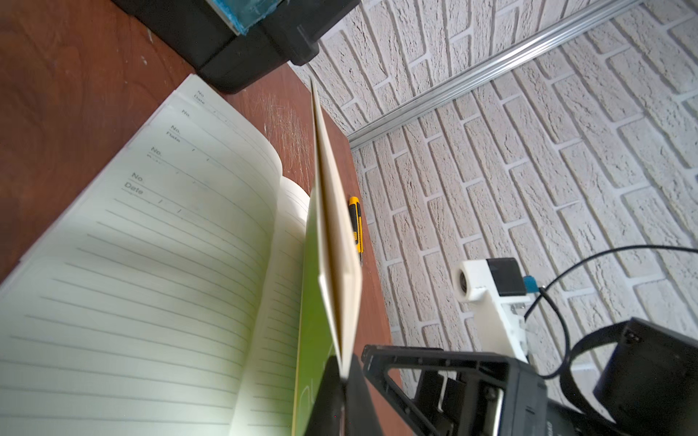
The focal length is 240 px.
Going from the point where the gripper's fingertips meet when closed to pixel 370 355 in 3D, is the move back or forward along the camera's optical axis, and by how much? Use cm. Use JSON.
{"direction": "forward", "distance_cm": 6.5}

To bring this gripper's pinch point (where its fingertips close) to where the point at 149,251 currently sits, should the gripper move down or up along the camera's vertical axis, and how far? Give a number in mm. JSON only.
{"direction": "up", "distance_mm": 34}

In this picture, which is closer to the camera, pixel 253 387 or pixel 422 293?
pixel 253 387

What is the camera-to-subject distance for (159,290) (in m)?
0.155

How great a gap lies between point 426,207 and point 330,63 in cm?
38.6

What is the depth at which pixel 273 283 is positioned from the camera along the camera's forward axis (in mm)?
244

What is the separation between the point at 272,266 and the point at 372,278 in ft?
1.023

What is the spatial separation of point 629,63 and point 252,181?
0.757m

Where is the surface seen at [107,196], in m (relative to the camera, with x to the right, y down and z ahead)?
(-0.144, -0.016, 0.149)

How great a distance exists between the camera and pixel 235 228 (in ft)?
0.723

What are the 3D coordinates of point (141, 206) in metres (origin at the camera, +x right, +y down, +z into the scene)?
(-0.134, -0.011, 0.162)

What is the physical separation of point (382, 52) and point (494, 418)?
61.0 cm

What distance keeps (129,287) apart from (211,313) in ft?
0.175

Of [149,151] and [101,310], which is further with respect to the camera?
[149,151]

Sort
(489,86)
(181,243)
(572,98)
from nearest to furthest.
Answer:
(181,243)
(572,98)
(489,86)

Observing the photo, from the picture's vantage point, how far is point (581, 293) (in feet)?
1.463

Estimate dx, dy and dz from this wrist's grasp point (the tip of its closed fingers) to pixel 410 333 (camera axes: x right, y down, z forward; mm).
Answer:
(154, 184, 469)

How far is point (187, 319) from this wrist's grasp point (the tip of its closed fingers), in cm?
12.5

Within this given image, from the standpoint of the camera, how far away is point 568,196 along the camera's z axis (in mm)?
487

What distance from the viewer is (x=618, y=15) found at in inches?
20.60

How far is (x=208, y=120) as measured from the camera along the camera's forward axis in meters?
0.235

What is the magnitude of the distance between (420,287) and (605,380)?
1.377 ft

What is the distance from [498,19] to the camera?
52.3 cm

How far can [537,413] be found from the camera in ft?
0.466

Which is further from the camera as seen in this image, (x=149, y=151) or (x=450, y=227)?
(x=450, y=227)

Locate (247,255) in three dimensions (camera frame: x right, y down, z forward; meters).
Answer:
(-0.088, 0.026, 0.224)

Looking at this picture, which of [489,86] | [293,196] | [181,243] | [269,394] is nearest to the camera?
[181,243]
